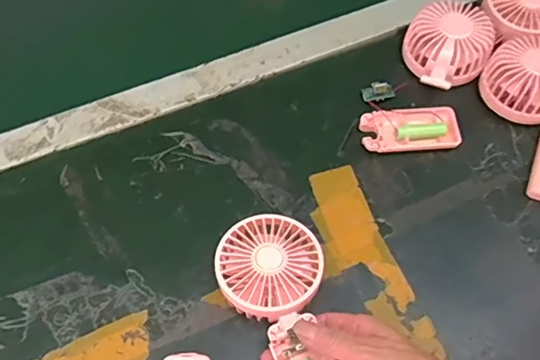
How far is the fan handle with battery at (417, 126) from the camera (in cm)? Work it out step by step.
Opposite edges: (360, 130), (458, 124)
Actual size ≈ 10.0 cm
Size in pixels = sqrt((458 - 360)^2 + (130 - 124)^2) = 98 px
Focal length ≈ 530 px
Distance from the camera = focal length * actual size / size in pixels = 530 * 10.0 / 98 = 54.1 cm
